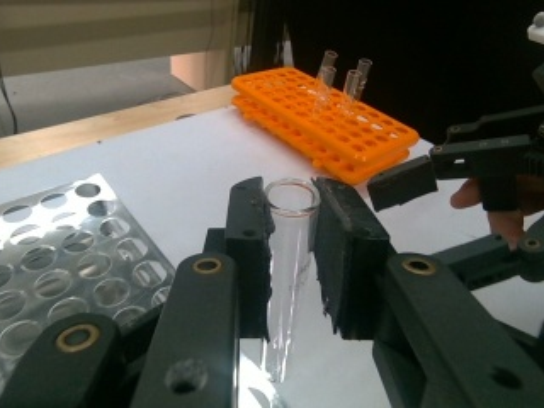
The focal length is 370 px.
Hey, which is nearer the camera, the spot at pixel (517, 298) or the spot at pixel (237, 141)? Tell me briefly. -> Should be the spot at pixel (517, 298).
Identify the one closer to the camera: the spot at pixel (17, 296) or the spot at pixel (101, 50). Answer in a sentence. -> The spot at pixel (17, 296) is closer.
Where along the depth axis is the spot at pixel (386, 162), counting from the camera? Round it. Tell me briefly. -> 46 centimetres or so.
